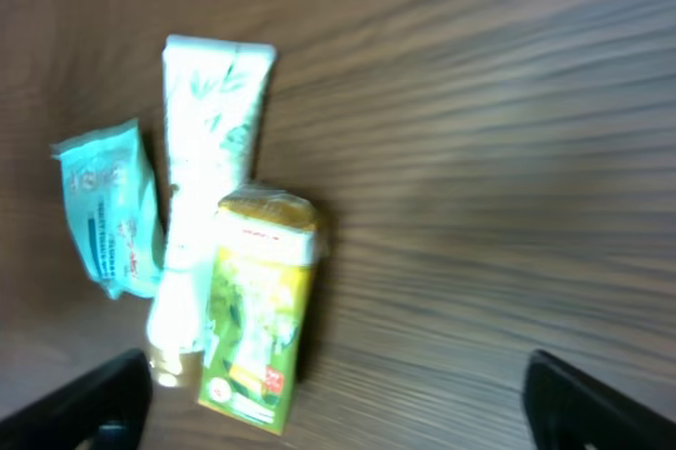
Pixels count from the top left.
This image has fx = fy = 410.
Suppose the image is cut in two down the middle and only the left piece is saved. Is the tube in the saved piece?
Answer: Yes.
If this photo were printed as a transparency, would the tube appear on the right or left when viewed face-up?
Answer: Left.
